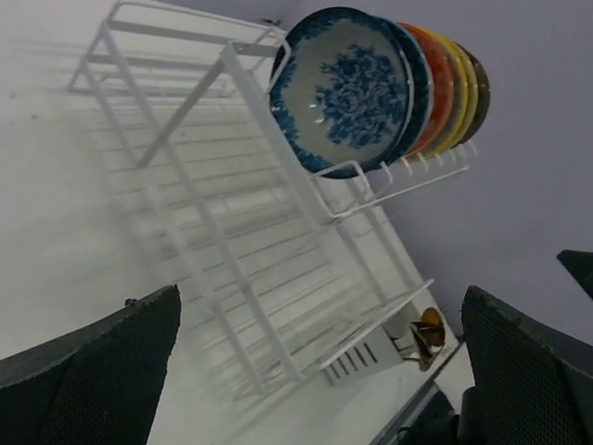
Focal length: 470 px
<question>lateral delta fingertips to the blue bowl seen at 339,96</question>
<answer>Right: 0.009 m</answer>
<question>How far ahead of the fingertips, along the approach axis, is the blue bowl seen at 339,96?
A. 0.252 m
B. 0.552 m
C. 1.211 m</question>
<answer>A</answer>
